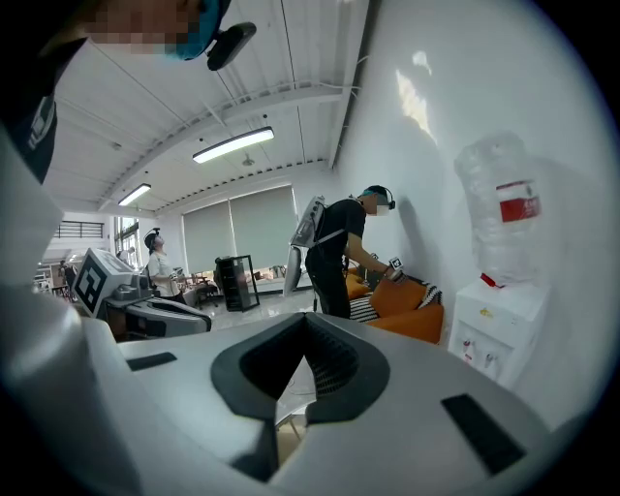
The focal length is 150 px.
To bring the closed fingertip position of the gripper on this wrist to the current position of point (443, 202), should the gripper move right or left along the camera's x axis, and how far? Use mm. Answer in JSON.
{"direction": "right", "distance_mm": 817}

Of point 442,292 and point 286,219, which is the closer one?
point 442,292

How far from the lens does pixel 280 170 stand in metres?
3.18

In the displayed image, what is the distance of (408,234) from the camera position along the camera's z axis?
1.12 m

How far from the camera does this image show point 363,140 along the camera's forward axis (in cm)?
152.3

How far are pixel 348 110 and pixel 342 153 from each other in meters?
0.83

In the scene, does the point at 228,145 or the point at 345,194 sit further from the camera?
the point at 345,194

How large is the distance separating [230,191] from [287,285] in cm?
331.4

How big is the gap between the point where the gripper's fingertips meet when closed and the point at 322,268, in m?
0.92

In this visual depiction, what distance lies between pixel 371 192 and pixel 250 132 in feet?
5.25

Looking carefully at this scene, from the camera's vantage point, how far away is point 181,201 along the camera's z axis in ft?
10.67

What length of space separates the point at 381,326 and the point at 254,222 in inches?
130.50

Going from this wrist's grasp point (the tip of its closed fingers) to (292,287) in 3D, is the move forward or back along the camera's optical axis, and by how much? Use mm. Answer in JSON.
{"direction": "forward", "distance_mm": 968}

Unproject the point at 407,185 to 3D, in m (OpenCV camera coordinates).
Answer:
(0.787, -0.461, 0.997)

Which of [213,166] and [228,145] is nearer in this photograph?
[228,145]

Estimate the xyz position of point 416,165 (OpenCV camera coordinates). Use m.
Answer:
(0.766, -0.557, 0.834)

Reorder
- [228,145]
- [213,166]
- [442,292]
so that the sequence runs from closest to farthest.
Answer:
[442,292] → [228,145] → [213,166]

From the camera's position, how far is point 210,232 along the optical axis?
134.24 inches

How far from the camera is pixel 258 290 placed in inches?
131.85

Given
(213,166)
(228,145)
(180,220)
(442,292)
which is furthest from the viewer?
(180,220)

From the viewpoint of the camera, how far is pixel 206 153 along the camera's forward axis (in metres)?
1.51

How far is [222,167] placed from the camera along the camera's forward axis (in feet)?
8.22

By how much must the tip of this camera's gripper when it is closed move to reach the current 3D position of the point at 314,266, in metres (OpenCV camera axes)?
(0.043, 0.118, 0.918)

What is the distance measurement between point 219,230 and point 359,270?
342.9cm

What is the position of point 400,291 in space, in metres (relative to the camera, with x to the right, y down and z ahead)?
(0.734, 0.388, 1.029)

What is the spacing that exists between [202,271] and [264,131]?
3.70 m

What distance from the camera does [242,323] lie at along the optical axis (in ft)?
6.66
